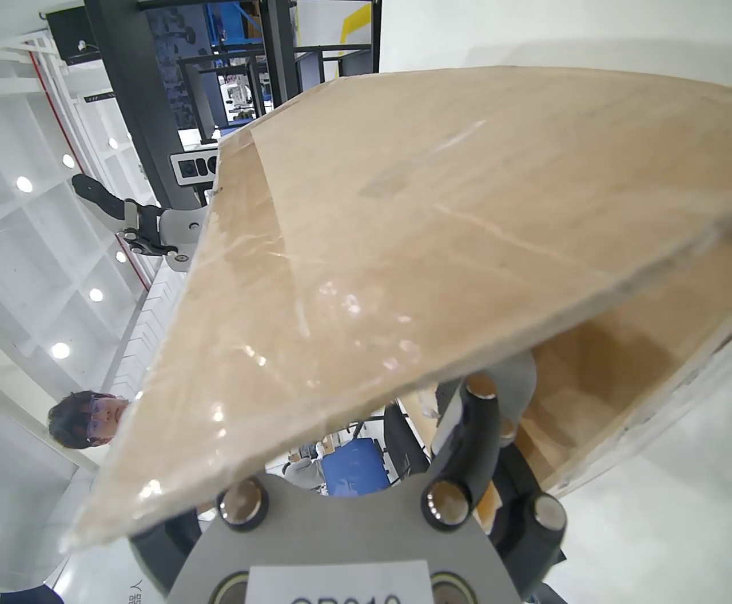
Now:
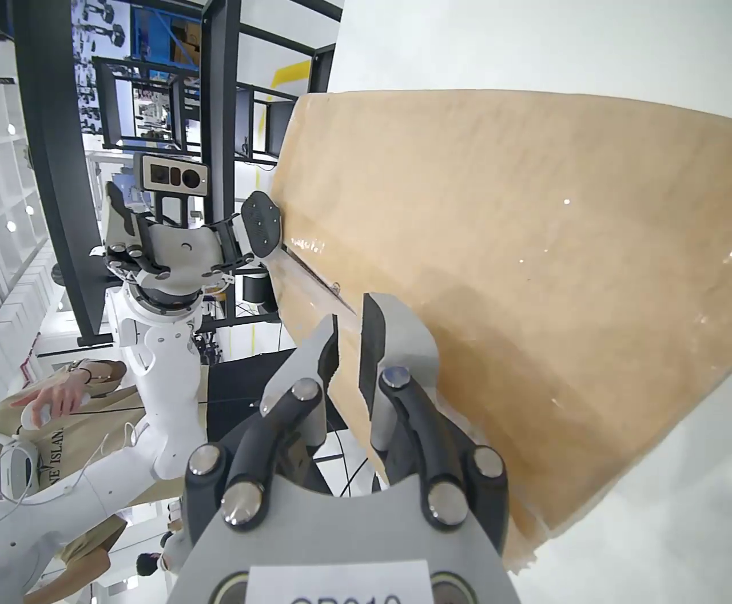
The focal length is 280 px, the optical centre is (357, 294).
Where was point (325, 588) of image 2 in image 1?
on the gripper
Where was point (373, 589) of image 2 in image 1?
on the gripper
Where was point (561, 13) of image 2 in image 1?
out of view
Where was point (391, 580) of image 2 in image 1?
on the gripper
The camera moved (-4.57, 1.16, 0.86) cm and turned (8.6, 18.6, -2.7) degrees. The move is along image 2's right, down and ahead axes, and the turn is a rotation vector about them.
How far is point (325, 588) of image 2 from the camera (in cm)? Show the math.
In image 1: it moves with the camera, so can't triangulate
Estimated depth ≈ 4.4 cm
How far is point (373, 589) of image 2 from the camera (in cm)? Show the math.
In image 1: it moves with the camera, so can't triangulate
Estimated depth ≈ 4.3 cm
